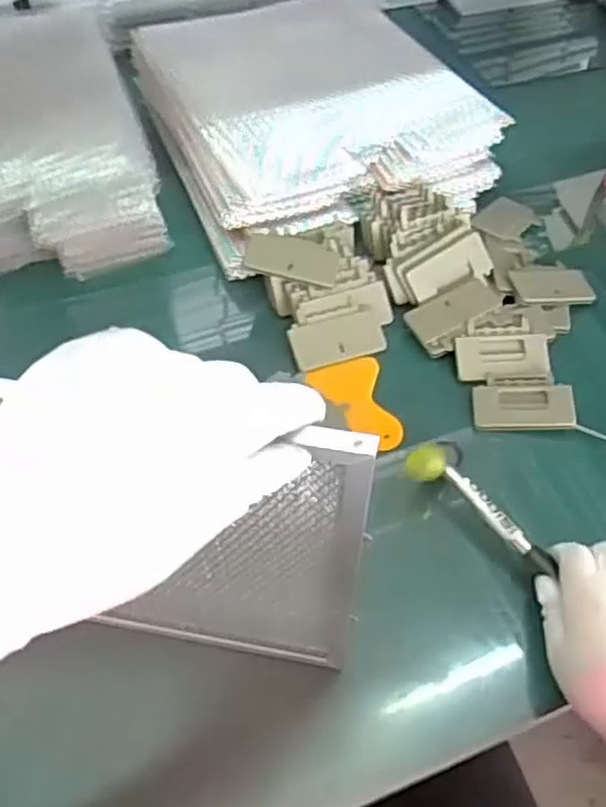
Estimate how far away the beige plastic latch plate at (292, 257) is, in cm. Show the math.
Edges: (244, 247), (340, 269)
Physical size ≈ 9.0 cm
Size in pixels = √((340 - 244)² + (269 - 247)²) = 98 px
Focal length ≈ 740 px
Depth = focal length × physical size / size in pixels = 740 × 9.0 / 98 = 68.0 cm
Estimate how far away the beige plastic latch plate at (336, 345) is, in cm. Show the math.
Edges: (291, 351), (383, 328)
Physical size ≈ 8.6 cm
Size in pixels = √((383 - 291)² + (351 - 328)²) = 95 px
Depth = focal length × physical size / size in pixels = 740 × 8.6 / 95 = 67.0 cm
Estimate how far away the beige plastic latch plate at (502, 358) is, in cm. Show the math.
Edges: (455, 360), (549, 355)
Physical size ≈ 8.6 cm
Size in pixels = √((549 - 455)² + (360 - 355)²) = 94 px
Depth = focal length × physical size / size in pixels = 740 × 8.6 / 94 = 67.7 cm
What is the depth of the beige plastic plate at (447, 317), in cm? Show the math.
Edges: (417, 340), (499, 291)
Physical size ≈ 9.0 cm
Size in pixels = √((499 - 417)² + (340 - 291)²) = 96 px
Depth = focal length × physical size / size in pixels = 740 × 9.0 / 96 = 69.4 cm
